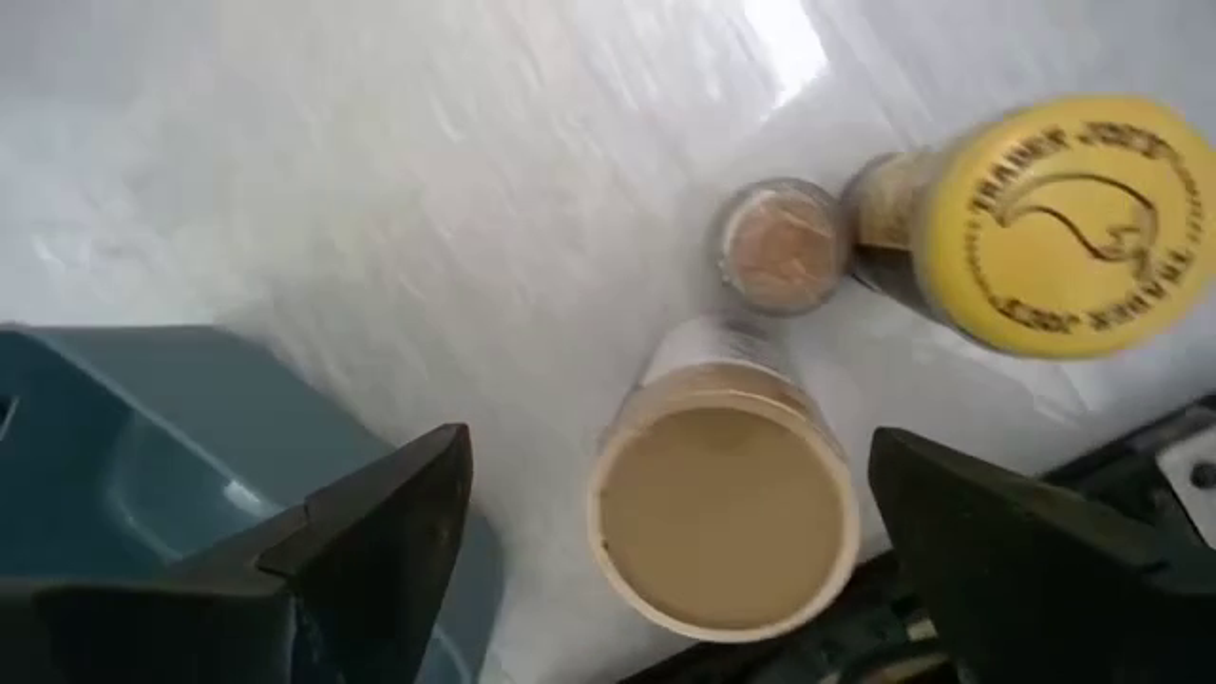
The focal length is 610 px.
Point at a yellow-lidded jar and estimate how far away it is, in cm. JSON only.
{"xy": [1055, 217], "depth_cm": 11.1}
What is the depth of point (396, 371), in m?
0.260
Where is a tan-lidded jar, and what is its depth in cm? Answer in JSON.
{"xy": [722, 510], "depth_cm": 13.8}
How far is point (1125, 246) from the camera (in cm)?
10.9
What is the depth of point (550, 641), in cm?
27.5
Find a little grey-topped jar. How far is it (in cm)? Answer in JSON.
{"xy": [779, 247], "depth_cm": 17.0}
